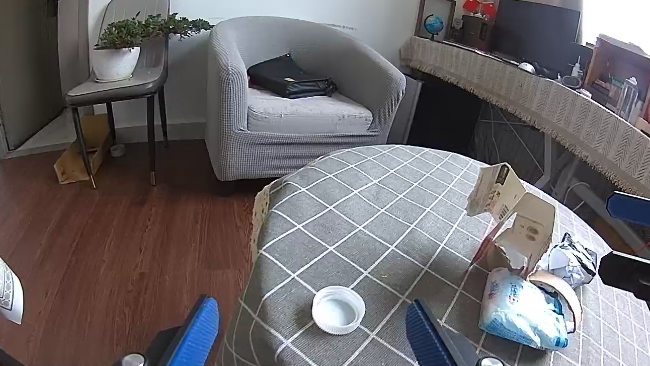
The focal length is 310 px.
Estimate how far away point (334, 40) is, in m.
1.233
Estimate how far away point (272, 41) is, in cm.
125.3
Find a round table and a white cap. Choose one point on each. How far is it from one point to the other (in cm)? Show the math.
Round table: at (362, 199), depth ≈ 29.2 cm
White cap: at (338, 308), depth ≈ 18.5 cm
Offset across the image ≈ 8.1 cm
Depth offset = 29.2 − 18.5 = 10.7 cm
Straight-line distance = √(offset across the image² + depth offset²) = √(8.1² + 10.7²) = 13.4 cm
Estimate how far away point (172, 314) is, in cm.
72.5
